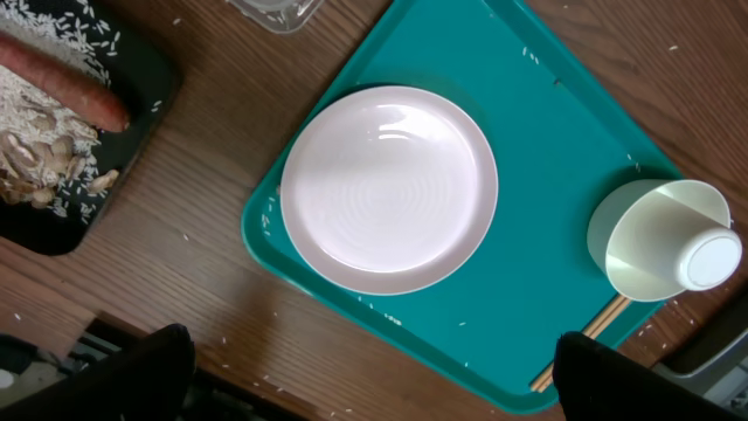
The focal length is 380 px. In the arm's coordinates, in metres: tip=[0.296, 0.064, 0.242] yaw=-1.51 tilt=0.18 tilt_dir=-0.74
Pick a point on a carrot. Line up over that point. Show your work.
Carrot: at (78, 92)
Going straight down, the gripper lands at: (338, 158)
Gap right in the picture ~ -0.178 m
Gap up in the picture ~ 0.053 m
Picture right, in the arm's axes = (cos(yaw), sin(yaw)) = (cos(-1.51), sin(-1.51)) = (0.061, -0.998)
Picture up, in the arm's axes = (-sin(yaw), cos(yaw)) = (0.998, 0.061)
Move = gap right * picture right + gap up * picture up = -0.178 * (0.061, -0.998) + 0.053 * (0.998, 0.061) = (0.042, 0.181) m
New position = tip + move = (0.296, 0.064) + (0.042, 0.181) = (0.338, 0.245) m
Length of the move = sqrt(0.042**2 + 0.181**2) = 0.186 m
Lined up already (within 0.02 m)? 0.186 >= 0.02, so no
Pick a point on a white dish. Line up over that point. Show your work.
White dish: at (390, 180)
Going straight down, the gripper lands at: (338, 158)
Gap right in the picture ~ 0.046 m
Gap up in the picture ~ -0.021 m
Picture right, in the arm's axes = (cos(yaw), sin(yaw)) = (cos(-1.51), sin(-1.51)) = (0.061, -0.998)
Picture up, in the arm's axes = (-sin(yaw), cos(yaw)) = (0.998, 0.061)
Move = gap right * picture right + gap up * picture up = 0.046 * (0.061, -0.998) + (-0.021) * (0.998, 0.061) = (-0.018, -0.047) m
New position = tip + move = (0.296, 0.064) + (-0.018, -0.047) = (0.278, 0.017) m
Length of the move = sqrt((-0.018)**2 + (-0.047)**2) = 0.050 m
Lined up already (within 0.02 m)? 0.050 >= 0.02, so no
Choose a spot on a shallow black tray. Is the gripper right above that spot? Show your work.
Shallow black tray: at (144, 75)
Going straight down, the gripper lands at: (338, 158)
Gap right in the picture ~ -0.144 m
Gap up in the picture ~ 0.065 m
Picture right, in the arm's axes = (cos(yaw), sin(yaw)) = (cos(-1.51), sin(-1.51)) = (0.061, -0.998)
Picture up, in the arm's axes = (-sin(yaw), cos(yaw)) = (0.998, 0.061)
Move = gap right * picture right + gap up * picture up = -0.144 * (0.061, -0.998) + 0.065 * (0.998, 0.061) = (0.056, 0.148) m
New position = tip + move = (0.296, 0.064) + (0.056, 0.148) = (0.352, 0.212) m
Length of the move = sqrt(0.056**2 + 0.148**2) = 0.158 m
Lined up (within 0.02 m)? 0.158 >= 0.02, so no
